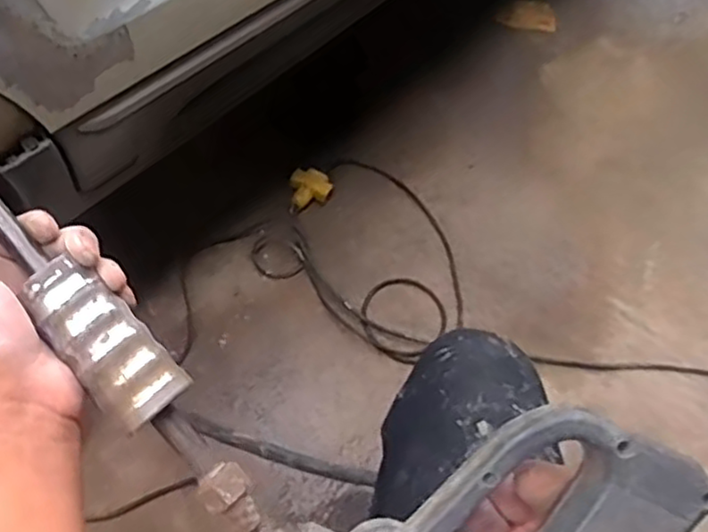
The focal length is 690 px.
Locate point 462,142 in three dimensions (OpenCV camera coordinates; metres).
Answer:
(0.206, -0.256, 1.548)

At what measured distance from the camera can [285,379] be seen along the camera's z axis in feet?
3.847

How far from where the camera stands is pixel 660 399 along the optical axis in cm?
127.6

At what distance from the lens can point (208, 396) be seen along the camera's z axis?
3.667 ft

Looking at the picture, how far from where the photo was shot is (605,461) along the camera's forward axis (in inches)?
14.11

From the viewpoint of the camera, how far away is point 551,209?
1.493m

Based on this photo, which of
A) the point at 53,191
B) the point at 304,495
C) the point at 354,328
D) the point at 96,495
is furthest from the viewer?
the point at 354,328

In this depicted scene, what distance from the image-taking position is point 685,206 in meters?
1.622

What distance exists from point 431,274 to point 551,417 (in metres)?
0.988

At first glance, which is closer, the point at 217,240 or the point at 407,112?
the point at 217,240

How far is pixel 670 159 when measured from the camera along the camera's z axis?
163.7 cm

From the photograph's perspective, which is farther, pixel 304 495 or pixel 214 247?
pixel 214 247

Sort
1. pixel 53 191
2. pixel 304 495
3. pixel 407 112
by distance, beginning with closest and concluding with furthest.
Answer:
pixel 53 191, pixel 304 495, pixel 407 112

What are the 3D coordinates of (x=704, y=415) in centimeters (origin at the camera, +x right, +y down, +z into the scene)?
(53.2, 23.9, 127.8)

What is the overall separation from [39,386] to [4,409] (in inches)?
0.88

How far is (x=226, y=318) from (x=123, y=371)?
34.09 inches

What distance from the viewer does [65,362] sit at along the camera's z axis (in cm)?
35.4

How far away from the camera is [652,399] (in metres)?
1.275

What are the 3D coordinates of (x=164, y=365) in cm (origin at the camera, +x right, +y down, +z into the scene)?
(-10.4, 5.4, 36.4)

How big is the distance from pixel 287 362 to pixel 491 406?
54.7cm

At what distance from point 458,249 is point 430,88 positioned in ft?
1.283

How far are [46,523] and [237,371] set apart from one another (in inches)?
32.79
